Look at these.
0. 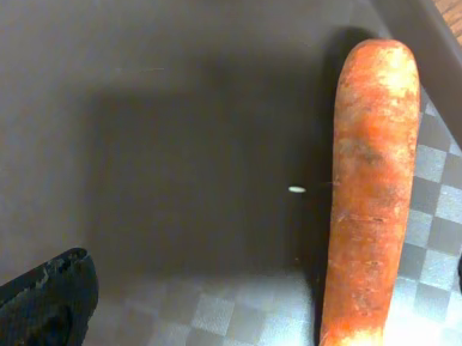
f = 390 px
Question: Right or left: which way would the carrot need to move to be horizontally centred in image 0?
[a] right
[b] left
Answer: [b]

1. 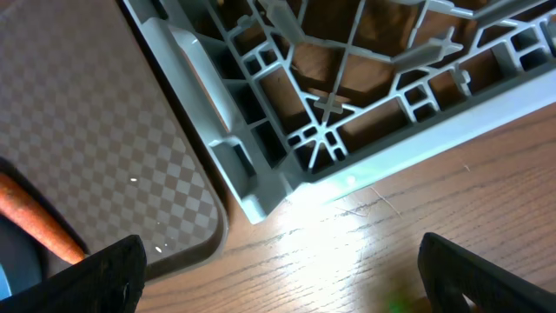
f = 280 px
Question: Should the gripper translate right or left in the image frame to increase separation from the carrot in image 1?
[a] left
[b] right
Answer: [b]

